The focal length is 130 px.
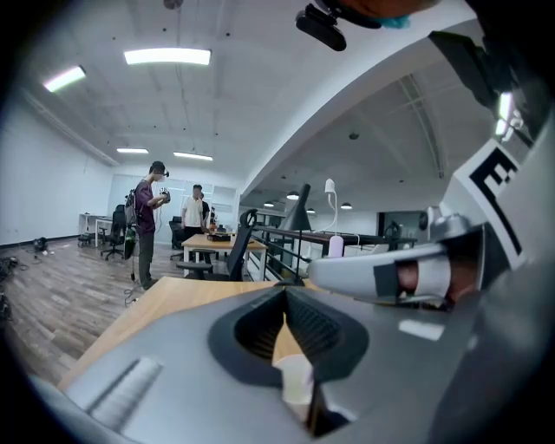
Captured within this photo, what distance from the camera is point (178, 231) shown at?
2.40 m

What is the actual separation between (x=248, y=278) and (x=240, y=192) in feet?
11.23

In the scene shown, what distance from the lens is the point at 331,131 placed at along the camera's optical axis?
2.56 meters

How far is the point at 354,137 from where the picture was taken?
208.9 cm

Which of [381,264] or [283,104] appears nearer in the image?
[381,264]

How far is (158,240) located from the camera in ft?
11.53

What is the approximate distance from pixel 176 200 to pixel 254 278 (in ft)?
12.93

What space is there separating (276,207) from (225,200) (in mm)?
2687

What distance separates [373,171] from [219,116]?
16.280 feet

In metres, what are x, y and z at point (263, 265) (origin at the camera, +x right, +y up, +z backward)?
(-0.211, -0.563, -1.603)

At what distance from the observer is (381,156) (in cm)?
300.2

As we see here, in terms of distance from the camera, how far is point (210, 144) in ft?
12.00

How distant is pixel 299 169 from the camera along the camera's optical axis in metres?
4.53

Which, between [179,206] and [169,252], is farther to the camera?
[179,206]

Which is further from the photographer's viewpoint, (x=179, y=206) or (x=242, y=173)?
(x=242, y=173)

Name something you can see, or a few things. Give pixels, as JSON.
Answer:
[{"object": "small off-white cup", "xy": [295, 381]}]

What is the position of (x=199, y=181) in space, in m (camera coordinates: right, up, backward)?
(-2.814, 1.405, -4.090)

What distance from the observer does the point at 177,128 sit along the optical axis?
268.7 centimetres
